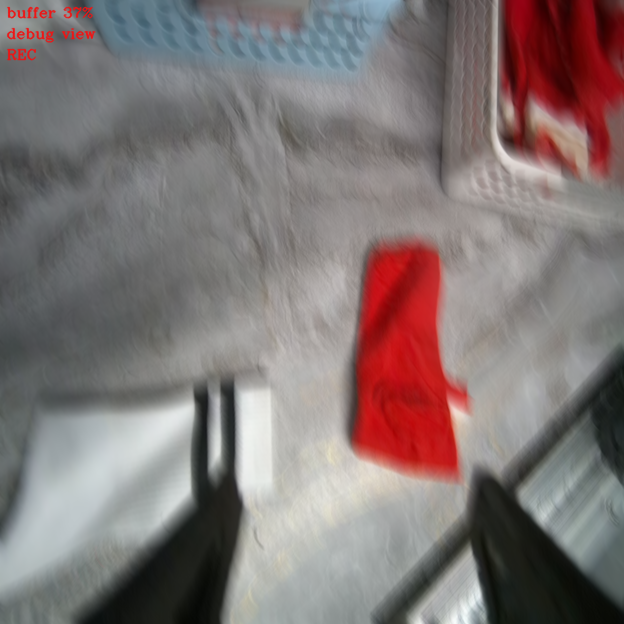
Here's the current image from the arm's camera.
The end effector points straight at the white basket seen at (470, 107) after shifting 9.4 centimetres right and 8.8 centimetres up.
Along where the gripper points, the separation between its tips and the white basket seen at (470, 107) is 26.1 centimetres.
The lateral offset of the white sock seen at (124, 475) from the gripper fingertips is 14.5 centimetres left.
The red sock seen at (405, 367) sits 18.5 centimetres from the gripper's fingertips.
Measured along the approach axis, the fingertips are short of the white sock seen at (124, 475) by 8.4 centimetres.
